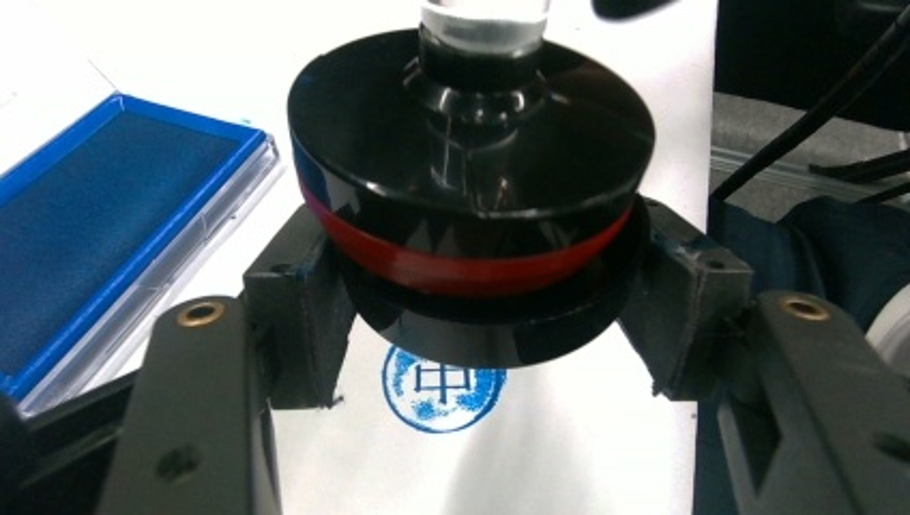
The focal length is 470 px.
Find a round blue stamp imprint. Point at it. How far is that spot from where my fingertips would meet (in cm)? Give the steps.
Where the fingertips would meet: at (475, 237), depth ≈ 10.8 cm
Round blue stamp imprint: at (441, 395), depth ≈ 15.5 cm
Ahead = object depth − fingertip depth = 15.5 − 10.8 = 4.7 cm
Right of the fingertips ≈ -0.9 cm
Down from the fingertips ≈ 5.1 cm
Distance = √(ahead² + right² + down²) = √(4.7² + (-0.9)² + 5.1²) = 7.0 cm
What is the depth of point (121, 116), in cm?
21.7
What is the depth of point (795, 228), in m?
0.32
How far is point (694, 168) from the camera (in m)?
0.22
